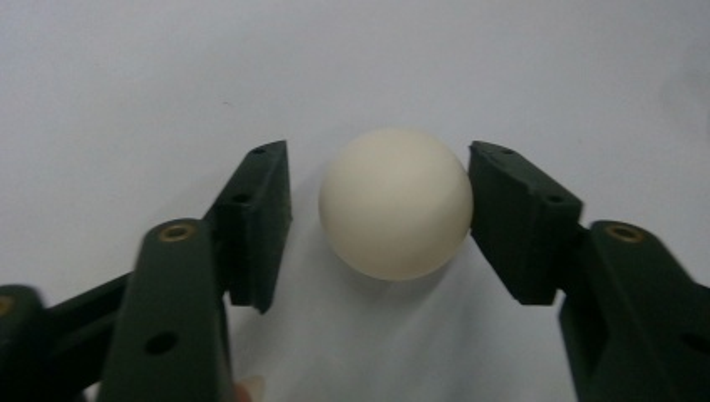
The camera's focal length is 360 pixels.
If I'm looking through this camera, how far away is point (168, 128)? 11.9 cm
From the camera, how far is point (71, 211)? 10.5 cm
distance from point (494, 173) to point (71, 211)? 11.8 cm
Need the closer of point (494, 173) and point (250, 108) to the camera. Point (494, 173)
